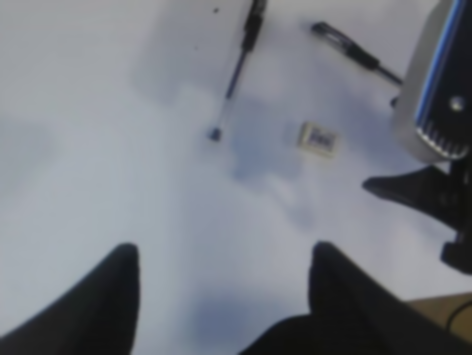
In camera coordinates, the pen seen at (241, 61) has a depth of 34.9 centimeters.
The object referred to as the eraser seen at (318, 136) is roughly 3.5 centimeters long.
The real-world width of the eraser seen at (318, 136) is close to 2.3 centimeters.
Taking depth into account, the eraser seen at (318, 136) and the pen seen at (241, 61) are 9.1 centimeters apart.
